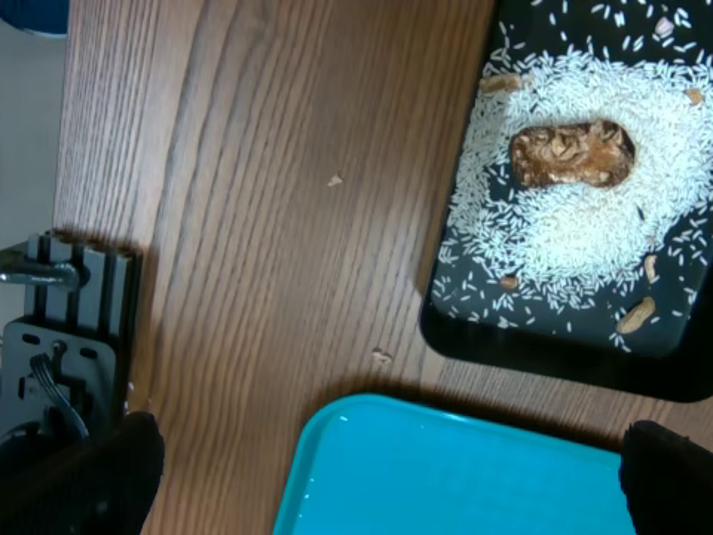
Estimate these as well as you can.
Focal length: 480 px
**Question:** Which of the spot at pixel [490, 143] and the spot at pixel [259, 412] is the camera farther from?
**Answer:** spot at pixel [259, 412]

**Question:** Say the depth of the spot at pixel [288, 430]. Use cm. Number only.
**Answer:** 34.1

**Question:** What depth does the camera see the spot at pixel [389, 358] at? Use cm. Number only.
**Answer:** 31.9

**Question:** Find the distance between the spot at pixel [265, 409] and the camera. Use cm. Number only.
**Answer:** 33.8

